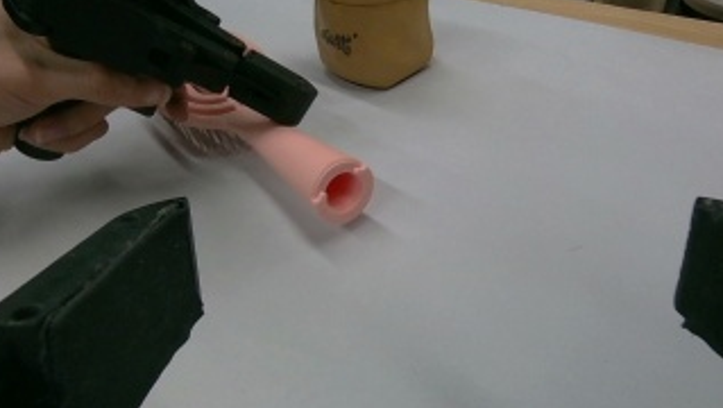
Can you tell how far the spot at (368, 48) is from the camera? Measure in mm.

roughly 311 mm

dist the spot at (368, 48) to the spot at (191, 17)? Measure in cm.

roughly 11.2 cm

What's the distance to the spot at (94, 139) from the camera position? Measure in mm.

roughly 268 mm

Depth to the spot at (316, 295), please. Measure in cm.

roughly 20.6 cm

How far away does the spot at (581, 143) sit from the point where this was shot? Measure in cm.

roughly 25.7 cm

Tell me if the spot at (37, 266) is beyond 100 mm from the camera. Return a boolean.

true

